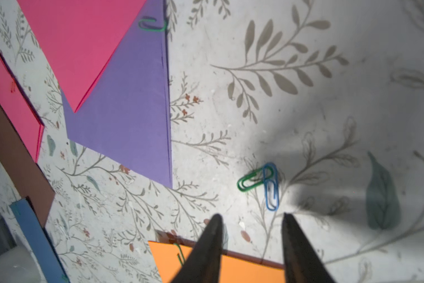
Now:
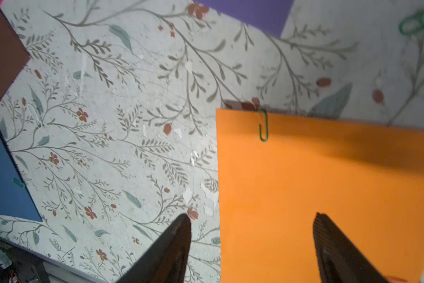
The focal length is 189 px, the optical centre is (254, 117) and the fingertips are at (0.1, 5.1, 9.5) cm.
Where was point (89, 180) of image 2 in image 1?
[100, 280]
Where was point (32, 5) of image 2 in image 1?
[50, 162]
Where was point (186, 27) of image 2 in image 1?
[122, 179]
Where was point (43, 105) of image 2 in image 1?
[66, 224]
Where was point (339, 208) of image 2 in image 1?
out of view
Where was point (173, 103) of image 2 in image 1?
[129, 229]
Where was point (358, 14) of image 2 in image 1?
[210, 175]
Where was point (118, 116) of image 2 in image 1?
[104, 235]
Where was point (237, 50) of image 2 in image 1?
[152, 195]
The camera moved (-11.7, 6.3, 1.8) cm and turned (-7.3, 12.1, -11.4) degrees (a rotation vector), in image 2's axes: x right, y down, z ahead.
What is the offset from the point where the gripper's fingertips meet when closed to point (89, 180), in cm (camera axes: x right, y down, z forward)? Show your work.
Match in image 1: (100, 280)
Lens distortion: small
Without the rotation = (100, 280) rotated by (7.3, -12.1, 11.4) degrees = (6, 234)
Parallax in x = 6 - 89 = -83 px
Pixels from centre = 6 - 254 = -248 px
Depth = (focal length × move right - pixels from centre × move ahead) / parallax = (189 × (-11.7) - (-248) × 1.8) / (-83) = (-2211.3 - (-446.4)) / (-83) = -1764.9 / (-83) = 21.3 cm
Right of the camera ≈ -18.7 cm
Down from the camera ≈ 6.5 cm
Offset = (right, down, depth) - fingertips = (-18.7, 6.5, 21.3) - (0.1, 5.1, 9.5) = (-18.8, 1.4, 11.8) cm
Between the fingers? no
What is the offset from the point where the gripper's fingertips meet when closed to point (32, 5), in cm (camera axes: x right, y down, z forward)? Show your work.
Match in image 1: (50, 162)
Lens distortion: small
Without the rotation = (50, 162) rotated by (7.3, -12.1, 11.4) degrees = (-65, 89)
Parallax in x = -65 - 32 = -97 px
Pixels from centre = -65 - 254 = -319 px
Depth = (focal length × move right - pixels from centre × move ahead) / parallax = (189 × (-11.7) - (-319) × 1.8) / (-97) = (-2211.3 - (-574.2)) / (-97) = -1637.1 / (-97) = 16.9 cm
Right of the camera ≈ -20.0 cm
Down from the camera ≈ -9.5 cm
Offset = (right, down, depth) - fingertips = (-20.0, -9.5, 16.9) - (0.1, 5.1, 9.5) = (-20.1, -14.6, 7.4) cm
Between the fingers? no
